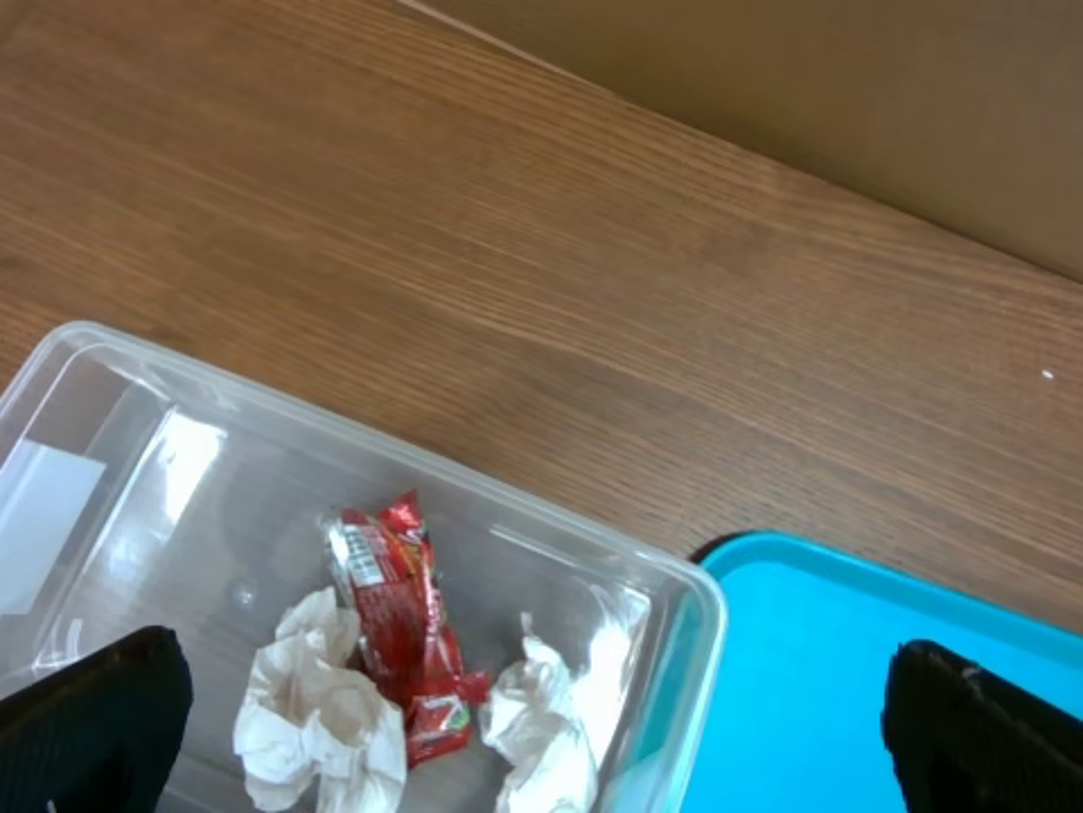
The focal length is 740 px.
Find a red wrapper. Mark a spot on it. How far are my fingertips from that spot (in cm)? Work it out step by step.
Where the fingertips would meet: at (532, 668), depth ≈ 9.5 cm
Red wrapper: at (384, 565), depth ≈ 36.0 cm
Forward = object depth - fingertip depth = 36.0 - 9.5 = 26.5 cm
Right of the fingertips ≈ -7.5 cm
Down from the fingertips ≈ 4.3 cm
Straight-line distance = √(forward² + right² + down²) = √(26.5² + (-7.5)² + 4.3²) = 27.9 cm
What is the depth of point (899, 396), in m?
0.424
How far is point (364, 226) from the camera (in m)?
0.449
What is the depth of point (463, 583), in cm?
39.2
